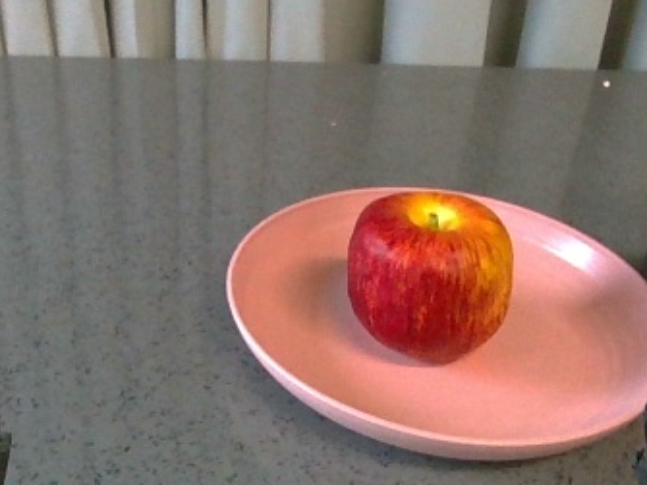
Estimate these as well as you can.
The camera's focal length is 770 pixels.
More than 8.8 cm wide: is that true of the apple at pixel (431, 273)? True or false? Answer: false
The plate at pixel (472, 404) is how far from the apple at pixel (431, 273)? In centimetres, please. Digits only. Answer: 6.0
